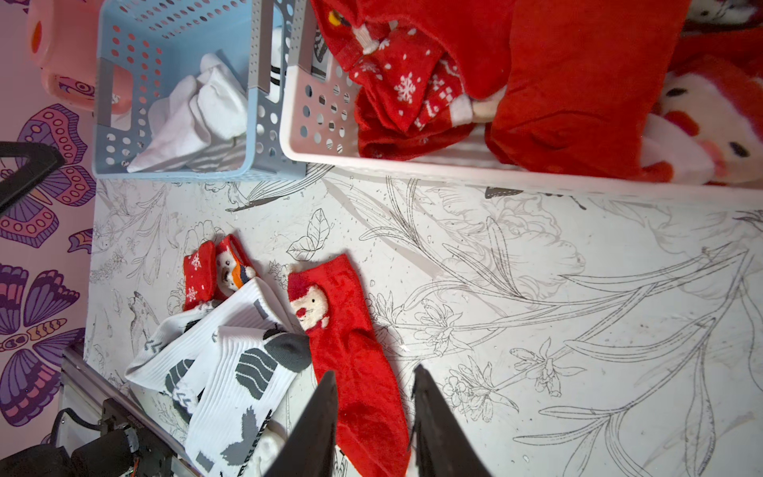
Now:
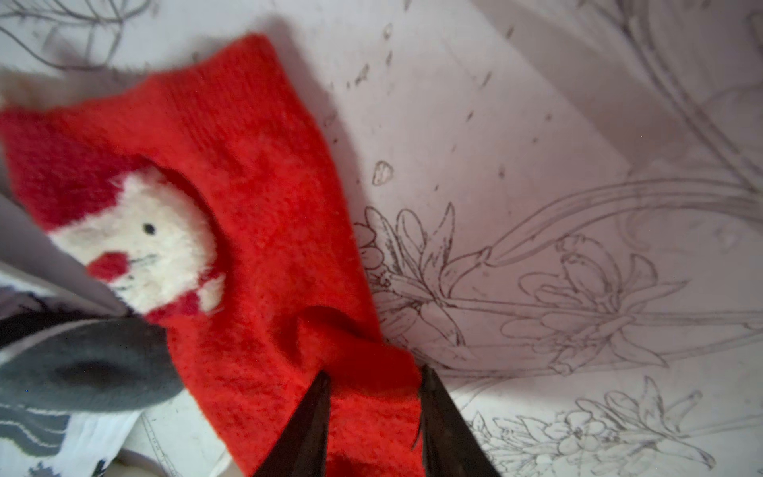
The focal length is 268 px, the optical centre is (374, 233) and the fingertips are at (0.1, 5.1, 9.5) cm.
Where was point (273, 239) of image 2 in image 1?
[343, 303]
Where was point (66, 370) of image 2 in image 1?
[283, 344]
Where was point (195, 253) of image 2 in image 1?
[322, 308]
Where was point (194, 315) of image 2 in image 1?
[319, 329]
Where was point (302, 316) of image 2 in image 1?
[351, 331]
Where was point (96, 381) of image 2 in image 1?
[290, 349]
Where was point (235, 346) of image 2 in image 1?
[329, 343]
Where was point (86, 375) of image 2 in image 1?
[287, 347]
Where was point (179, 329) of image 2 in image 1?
[314, 336]
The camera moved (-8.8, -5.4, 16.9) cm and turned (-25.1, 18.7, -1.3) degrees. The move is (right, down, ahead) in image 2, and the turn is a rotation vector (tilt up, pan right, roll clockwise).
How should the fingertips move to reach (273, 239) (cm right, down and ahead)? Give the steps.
Match in image 1: (343, 303)
Lens distortion: small, but non-square pixels can throw off triangulation
Depth ≈ 7.8 cm
Right of the camera = (x − centre x) × depth ÷ focal length = (273 − 374) × 7.8 ÷ 268 = -2.9 cm
Down from the camera = (y − centre y) × depth ÷ focal length = (239 − 233) × 7.8 ÷ 268 = 0.2 cm
From the fingertips = (right, down, depth) − fingertips = (-2.9, 0.2, 7.8) − (0.1, 5.1, 9.5) = (-3.0, -4.9, -1.7) cm
If I closed now, would that point be between the fingertips? no
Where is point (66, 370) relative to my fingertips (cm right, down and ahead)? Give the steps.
Match in image 1: (283, 344)
Lens distortion: small, but non-square pixels can throw off triangulation
Depth ≈ 8.3 cm
Right of the camera ≈ -9.6 cm
Down from the camera ≈ 4.0 cm
From the fingertips = (right, down, depth) − fingertips = (-9.6, 4.0, 8.3) − (0.1, 5.1, 9.5) = (-9.7, -1.1, -1.2) cm
If I closed now, would that point be between the fingertips? no
